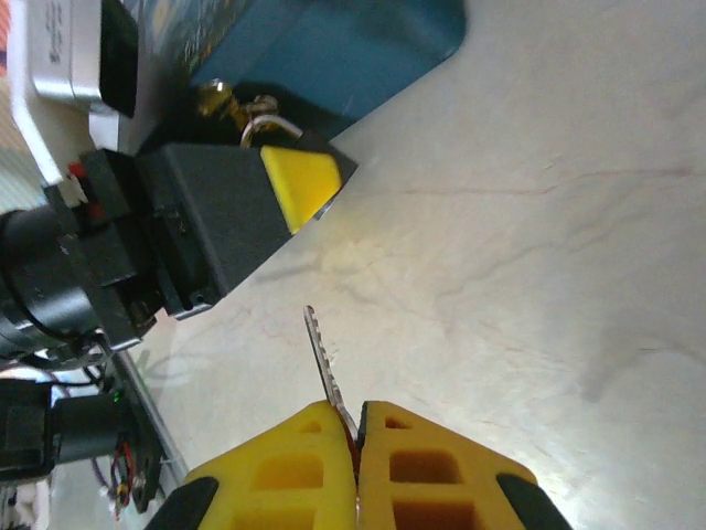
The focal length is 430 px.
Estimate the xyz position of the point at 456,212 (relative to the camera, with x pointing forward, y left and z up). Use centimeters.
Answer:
(17.0, -4.3, 2.1)

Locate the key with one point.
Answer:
[321, 356]

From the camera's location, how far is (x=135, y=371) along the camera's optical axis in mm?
460

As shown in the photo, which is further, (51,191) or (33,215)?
(33,215)

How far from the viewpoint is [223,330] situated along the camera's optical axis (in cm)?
31.1

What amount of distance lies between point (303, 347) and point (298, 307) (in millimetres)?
23

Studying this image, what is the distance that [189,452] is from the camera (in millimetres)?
340

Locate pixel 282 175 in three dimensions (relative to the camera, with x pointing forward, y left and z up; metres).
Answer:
(0.167, 0.025, 0.035)

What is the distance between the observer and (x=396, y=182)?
19.5 cm

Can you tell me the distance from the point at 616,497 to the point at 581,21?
146mm

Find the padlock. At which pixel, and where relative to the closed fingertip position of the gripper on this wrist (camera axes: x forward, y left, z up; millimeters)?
(263, 124), offset (90, 37, 95)

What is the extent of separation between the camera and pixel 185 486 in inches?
2.41

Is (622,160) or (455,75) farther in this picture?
(455,75)

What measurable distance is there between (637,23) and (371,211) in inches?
4.63

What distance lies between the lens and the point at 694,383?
11.1 centimetres

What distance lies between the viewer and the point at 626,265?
0.125 meters

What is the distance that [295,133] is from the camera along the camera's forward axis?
19.0cm
